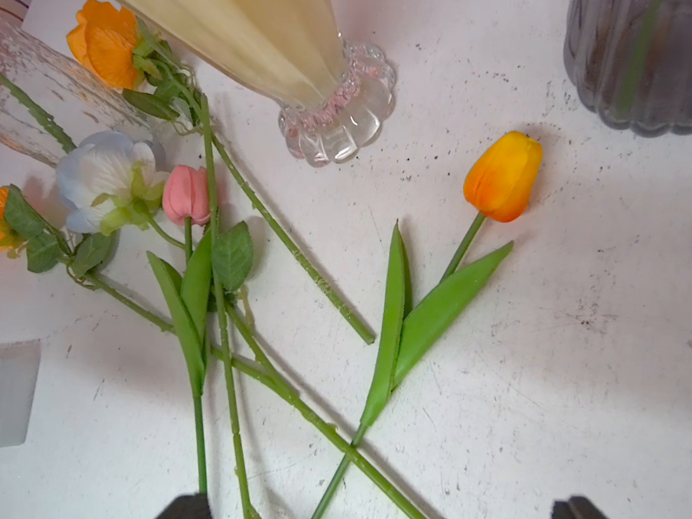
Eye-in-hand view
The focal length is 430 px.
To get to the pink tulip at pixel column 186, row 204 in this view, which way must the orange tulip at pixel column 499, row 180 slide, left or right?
left
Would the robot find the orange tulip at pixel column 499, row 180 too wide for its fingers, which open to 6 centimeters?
no
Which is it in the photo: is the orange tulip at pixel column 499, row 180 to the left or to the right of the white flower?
right
